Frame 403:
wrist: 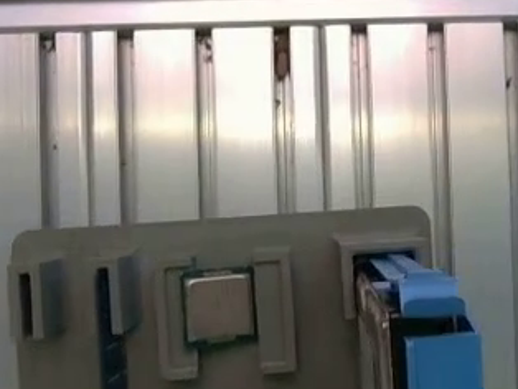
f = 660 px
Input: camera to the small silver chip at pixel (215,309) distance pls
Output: About 31.9 centimeters.
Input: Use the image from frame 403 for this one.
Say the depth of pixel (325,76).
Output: About 33.5 centimeters.
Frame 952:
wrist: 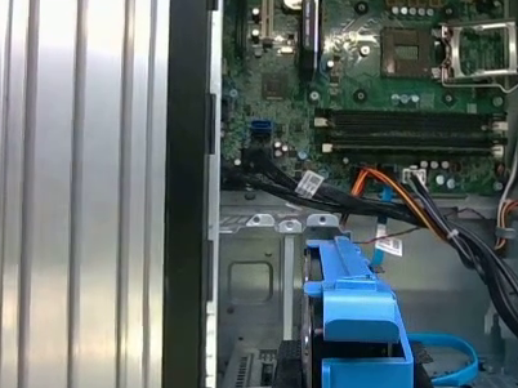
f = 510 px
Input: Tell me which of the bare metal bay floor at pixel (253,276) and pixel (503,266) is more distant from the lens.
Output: The bare metal bay floor at pixel (253,276).
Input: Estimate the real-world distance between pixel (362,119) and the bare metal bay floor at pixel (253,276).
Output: About 16.0 centimeters.
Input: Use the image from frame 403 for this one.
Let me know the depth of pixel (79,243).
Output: About 33.6 centimeters.
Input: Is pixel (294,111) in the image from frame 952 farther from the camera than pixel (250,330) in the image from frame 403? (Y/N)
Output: Y.
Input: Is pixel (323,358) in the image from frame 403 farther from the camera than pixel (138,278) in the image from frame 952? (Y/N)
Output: N.
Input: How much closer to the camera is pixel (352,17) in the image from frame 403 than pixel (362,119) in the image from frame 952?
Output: 7.8 centimeters.
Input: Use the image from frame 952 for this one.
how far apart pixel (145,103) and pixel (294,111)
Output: About 12.7 centimeters.
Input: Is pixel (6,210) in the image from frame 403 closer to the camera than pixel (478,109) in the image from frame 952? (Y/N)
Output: Y.
